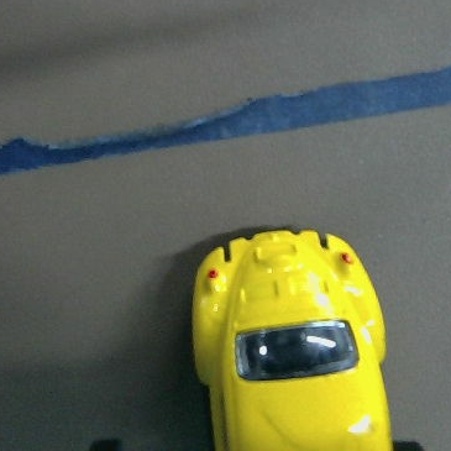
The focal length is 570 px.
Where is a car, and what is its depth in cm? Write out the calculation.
Location: (289, 339)
Opposite edges: (194, 349), (384, 337)
Size in the image = sqrt((384 - 194)**2 + (349 - 337)**2) = 190 px
True size ~ 4.5 cm
Depth = focal length * true size / size in the image = 570 * 4.5 / 190 = 13.5 cm
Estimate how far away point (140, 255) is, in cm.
15.7
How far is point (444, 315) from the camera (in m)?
0.16
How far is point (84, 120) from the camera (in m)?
0.15
